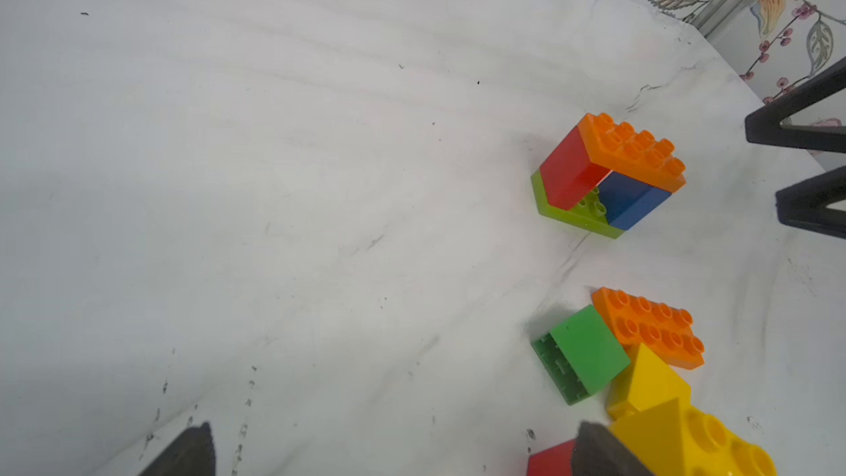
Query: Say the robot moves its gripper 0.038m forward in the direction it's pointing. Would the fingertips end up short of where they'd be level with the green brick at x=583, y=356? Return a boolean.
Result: True
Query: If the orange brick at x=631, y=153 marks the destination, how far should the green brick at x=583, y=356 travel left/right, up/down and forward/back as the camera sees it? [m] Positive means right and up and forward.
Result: 0.04, 0.09, 0.04
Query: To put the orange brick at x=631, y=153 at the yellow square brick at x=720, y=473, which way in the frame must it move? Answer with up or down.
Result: down
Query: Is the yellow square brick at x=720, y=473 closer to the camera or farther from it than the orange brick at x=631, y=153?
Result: closer
